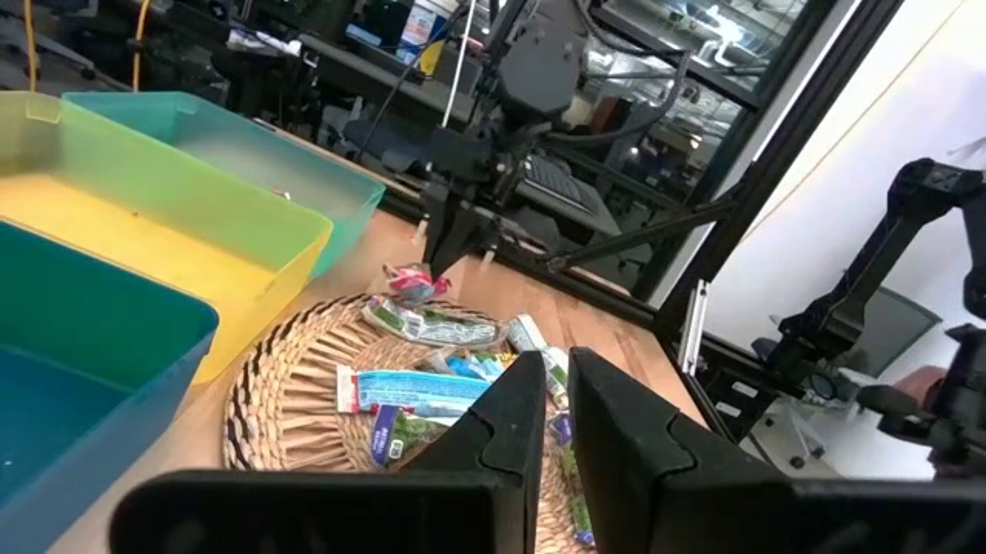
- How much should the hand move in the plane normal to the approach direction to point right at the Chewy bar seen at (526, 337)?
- right 0.017 m and down 0.165 m
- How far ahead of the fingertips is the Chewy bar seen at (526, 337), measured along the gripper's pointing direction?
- 0.350 m
